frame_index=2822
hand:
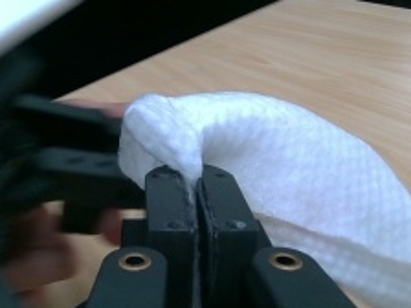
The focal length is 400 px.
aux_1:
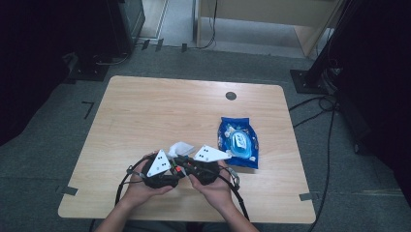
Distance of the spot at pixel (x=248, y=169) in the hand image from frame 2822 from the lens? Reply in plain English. The camera is separated from the spot at pixel (x=248, y=169) in the hand image from frame 2822 by 14.2 cm.
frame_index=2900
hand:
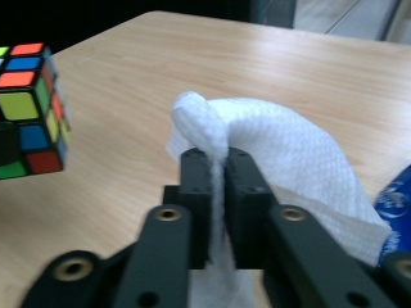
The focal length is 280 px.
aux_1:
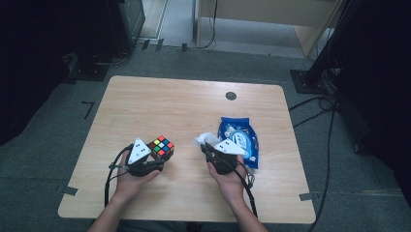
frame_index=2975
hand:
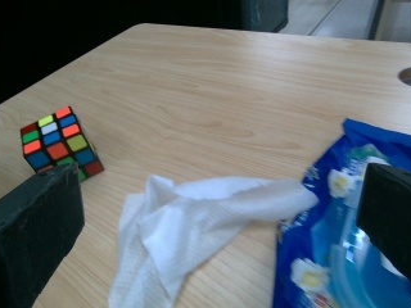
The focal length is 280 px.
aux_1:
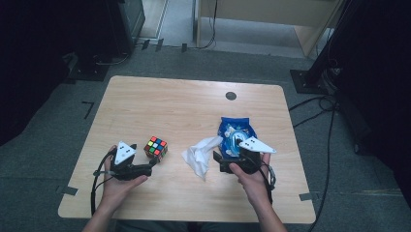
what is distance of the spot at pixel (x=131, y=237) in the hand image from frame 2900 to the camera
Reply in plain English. From the look of it, the spot at pixel (x=131, y=237) in the hand image from frame 2900 is 19.2 cm from the camera.
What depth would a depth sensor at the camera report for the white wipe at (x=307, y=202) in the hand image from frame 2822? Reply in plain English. Along the camera's viewing axis, the white wipe at (x=307, y=202) in the hand image from frame 2822 is 14.7 cm out.
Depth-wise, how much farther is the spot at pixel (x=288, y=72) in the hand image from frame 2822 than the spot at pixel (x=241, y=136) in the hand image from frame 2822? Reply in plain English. With the spot at pixel (x=241, y=136) in the hand image from frame 2822 set to zero depth, the spot at pixel (x=288, y=72) in the hand image from frame 2822 sits at 27.9 cm.
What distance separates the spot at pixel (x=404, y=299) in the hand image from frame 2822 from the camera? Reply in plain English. From the lens, the spot at pixel (x=404, y=299) in the hand image from frame 2822 is about 15.6 cm away.
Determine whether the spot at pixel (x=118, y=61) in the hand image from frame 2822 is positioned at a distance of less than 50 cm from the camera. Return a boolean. False
